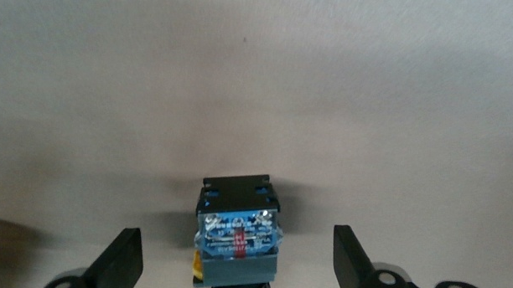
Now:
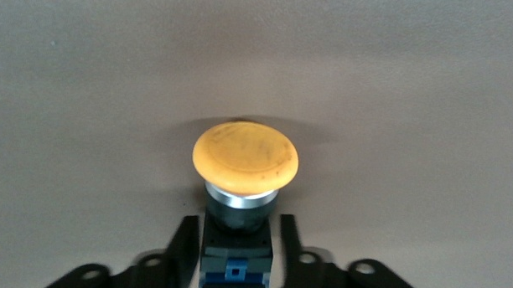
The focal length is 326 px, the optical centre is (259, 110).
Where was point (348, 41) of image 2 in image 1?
[69, 168]
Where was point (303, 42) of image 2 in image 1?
[25, 162]
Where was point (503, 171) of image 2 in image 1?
out of view
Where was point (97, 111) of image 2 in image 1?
out of view
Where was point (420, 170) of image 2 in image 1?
[153, 284]
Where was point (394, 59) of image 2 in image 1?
[115, 189]
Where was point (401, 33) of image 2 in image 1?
[119, 169]
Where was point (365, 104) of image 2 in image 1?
[92, 221]
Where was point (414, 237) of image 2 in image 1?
out of view
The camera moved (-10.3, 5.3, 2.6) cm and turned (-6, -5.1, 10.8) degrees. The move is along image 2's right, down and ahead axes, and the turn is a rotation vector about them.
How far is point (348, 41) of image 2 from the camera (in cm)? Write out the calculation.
Match in image 1: (69, 168)
Lens distortion: small
With the camera's turn undone = (69, 168) rotated by (6, 5.1, -10.8) degrees = (119, 161)
Shift in x = 119 - 348 = -229 px
Pixels from centre = 119 - 259 = -140 px
Depth = (focal length · move right - pixels from centre · move ahead) / shift = (326 · (-10.3) - (-140) · 2.6) / (-229) = (-3357.8 - (-364)) / (-229) = -2993.8 / (-229) = 13.1 cm
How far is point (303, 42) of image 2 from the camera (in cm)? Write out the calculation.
Match in image 1: (25, 162)
Lens distortion: small
With the camera's turn undone = (25, 162) rotated by (6, 5.1, -10.8) degrees = (79, 163)
Shift in x = 79 - 303 = -224 px
Pixels from centre = 79 - 259 = -180 px
Depth = (focal length · move right - pixels from centre · move ahead) / shift = (326 · (-10.3) - (-180) · 2.6) / (-224) = (-3357.8 - (-468)) / (-224) = -2889.8 / (-224) = 12.9 cm
